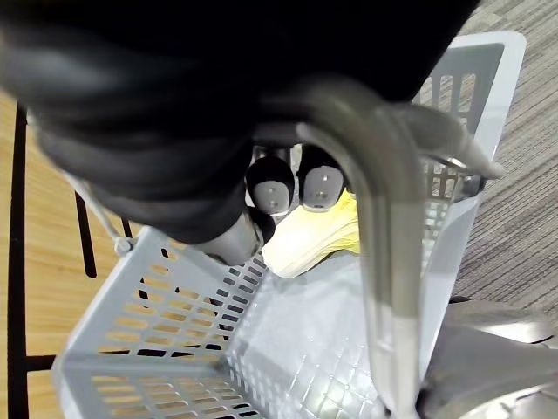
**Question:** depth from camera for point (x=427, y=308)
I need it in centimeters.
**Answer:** 11.8cm

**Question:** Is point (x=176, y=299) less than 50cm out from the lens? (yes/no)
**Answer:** yes

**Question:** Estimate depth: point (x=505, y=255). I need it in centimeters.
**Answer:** 50.1cm

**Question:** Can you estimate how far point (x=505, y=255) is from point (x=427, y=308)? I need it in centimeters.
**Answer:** 53.8cm

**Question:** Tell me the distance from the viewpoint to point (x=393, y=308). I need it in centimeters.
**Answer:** 7.5cm

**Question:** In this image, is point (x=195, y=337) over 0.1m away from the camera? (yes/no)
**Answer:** yes

